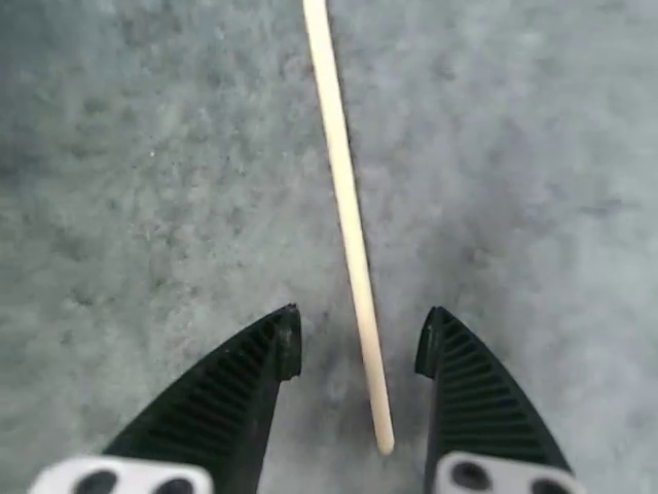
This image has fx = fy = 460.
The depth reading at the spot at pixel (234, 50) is 12.3 centimetres.
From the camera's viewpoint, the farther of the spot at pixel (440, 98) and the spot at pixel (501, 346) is the spot at pixel (501, 346).
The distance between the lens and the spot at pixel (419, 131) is 13.8 centimetres.
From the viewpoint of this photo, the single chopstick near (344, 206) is 13.7 centimetres away.
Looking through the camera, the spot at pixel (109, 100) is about 12.0 centimetres away.
